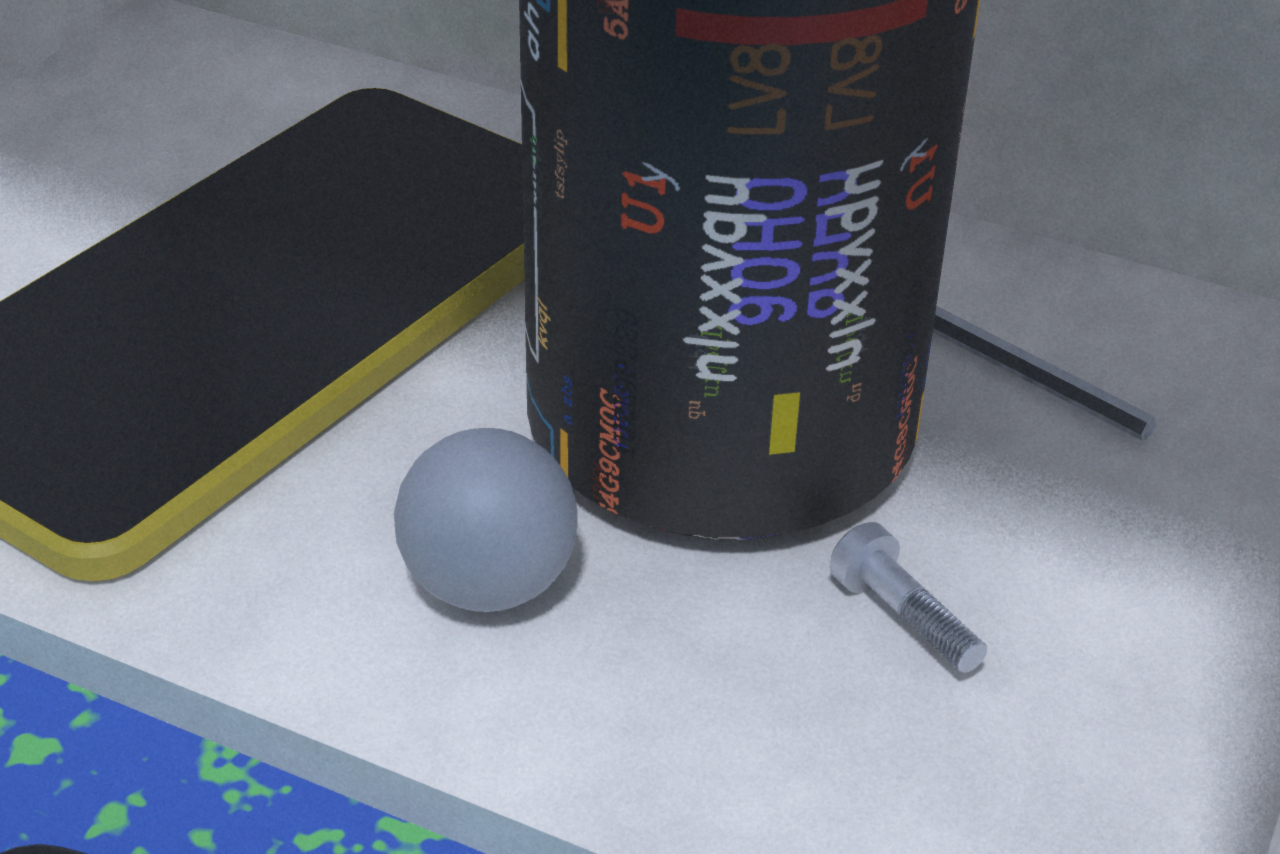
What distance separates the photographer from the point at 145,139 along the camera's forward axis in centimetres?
43.1

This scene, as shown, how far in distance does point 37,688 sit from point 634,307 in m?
0.12

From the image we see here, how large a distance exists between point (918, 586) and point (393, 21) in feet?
0.67

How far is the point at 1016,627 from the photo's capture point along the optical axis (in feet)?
1.06

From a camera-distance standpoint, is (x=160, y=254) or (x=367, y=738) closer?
(x=367, y=738)

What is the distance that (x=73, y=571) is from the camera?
1.065ft

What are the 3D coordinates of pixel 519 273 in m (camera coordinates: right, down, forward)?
(-0.023, -0.030, 0.390)

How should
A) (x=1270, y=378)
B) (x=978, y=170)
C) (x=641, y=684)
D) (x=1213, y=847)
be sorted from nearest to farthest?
(x=1213, y=847)
(x=641, y=684)
(x=1270, y=378)
(x=978, y=170)

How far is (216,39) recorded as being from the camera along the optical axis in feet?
1.52

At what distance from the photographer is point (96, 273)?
0.38 meters

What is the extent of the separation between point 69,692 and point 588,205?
0.379 feet

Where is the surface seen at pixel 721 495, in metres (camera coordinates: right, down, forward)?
(0.013, 0.011, 0.324)

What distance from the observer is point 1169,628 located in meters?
0.33

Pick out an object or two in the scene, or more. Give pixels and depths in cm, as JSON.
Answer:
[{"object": "phone", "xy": [243, 323], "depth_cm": 36.8}, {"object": "ball", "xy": [485, 519], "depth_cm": 30.5}]

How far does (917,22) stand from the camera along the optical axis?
27.8 cm

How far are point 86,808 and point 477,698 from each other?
6.1 cm

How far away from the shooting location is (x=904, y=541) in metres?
0.34

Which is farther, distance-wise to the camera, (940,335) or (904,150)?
(940,335)
